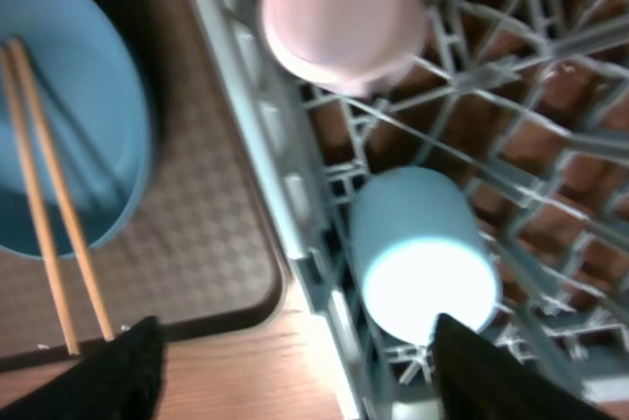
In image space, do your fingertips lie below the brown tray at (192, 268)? yes
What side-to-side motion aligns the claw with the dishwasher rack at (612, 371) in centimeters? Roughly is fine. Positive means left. -21
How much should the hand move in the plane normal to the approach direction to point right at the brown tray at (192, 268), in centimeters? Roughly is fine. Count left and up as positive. [+8, -10]
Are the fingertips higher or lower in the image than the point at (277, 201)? lower
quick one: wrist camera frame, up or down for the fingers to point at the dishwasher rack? down
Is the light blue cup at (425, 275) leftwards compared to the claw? no
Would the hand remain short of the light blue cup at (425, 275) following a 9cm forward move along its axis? no
